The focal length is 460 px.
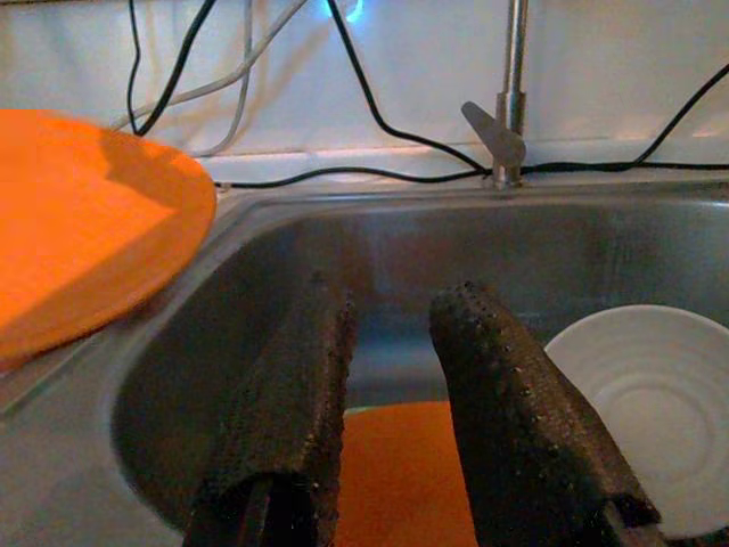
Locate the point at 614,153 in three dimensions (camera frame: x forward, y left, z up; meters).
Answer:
(0.497, -0.273, 0.126)

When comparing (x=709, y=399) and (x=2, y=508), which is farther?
(x=709, y=399)

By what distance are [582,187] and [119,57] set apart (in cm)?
50.2

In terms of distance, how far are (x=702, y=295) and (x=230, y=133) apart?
50.2 centimetres

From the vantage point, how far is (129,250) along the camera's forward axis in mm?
268

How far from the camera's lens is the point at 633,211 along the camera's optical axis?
0.422 m

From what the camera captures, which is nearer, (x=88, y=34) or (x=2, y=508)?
(x=2, y=508)

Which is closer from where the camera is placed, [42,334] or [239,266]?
[42,334]

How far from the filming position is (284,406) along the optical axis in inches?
2.40

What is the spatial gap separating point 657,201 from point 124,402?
44.8cm

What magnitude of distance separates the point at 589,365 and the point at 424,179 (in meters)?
0.248

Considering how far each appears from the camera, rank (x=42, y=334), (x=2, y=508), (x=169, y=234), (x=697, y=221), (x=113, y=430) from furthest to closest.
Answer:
(x=697, y=221) > (x=169, y=234) > (x=42, y=334) > (x=113, y=430) > (x=2, y=508)

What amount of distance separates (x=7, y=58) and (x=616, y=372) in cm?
68.2

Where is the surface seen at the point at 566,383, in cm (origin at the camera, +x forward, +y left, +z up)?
(6.7, -3.0, -1.7)

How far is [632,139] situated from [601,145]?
3.5 centimetres

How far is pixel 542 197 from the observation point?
1.419ft

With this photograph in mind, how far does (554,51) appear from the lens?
1.535 feet

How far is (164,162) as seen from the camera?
0.328 meters

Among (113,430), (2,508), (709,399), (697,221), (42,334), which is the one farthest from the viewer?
(697,221)

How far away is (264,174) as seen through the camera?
52.0 centimetres

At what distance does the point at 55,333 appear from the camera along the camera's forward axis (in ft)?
0.673

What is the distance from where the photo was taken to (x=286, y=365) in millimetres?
67

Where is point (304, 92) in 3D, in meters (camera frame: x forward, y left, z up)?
(0.495, 0.065, 0.190)
